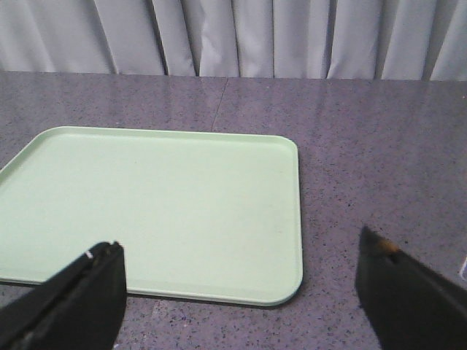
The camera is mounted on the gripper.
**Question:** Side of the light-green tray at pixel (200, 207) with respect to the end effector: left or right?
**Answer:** Left

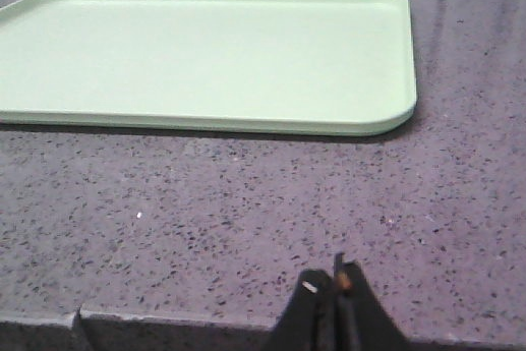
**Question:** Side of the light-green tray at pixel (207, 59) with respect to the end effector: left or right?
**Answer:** Left

